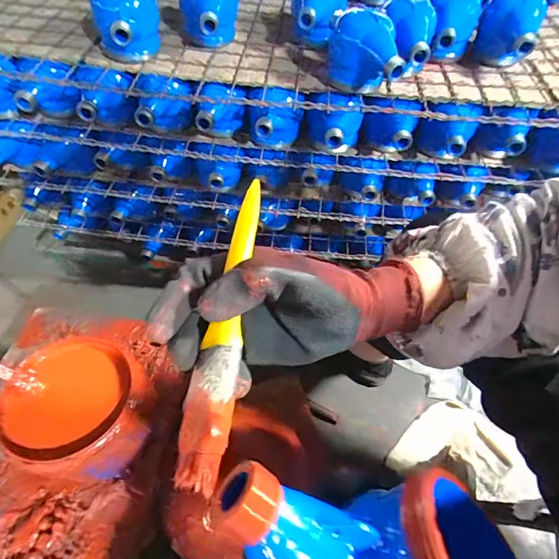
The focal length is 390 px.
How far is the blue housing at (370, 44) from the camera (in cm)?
50.1
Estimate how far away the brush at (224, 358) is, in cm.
21.4
